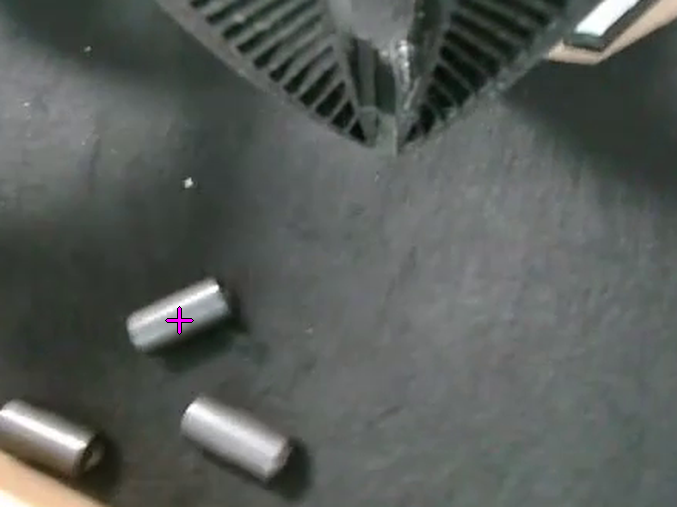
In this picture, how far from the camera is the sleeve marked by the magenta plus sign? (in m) 0.25 metres
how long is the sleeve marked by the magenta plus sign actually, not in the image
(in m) 0.04 metres
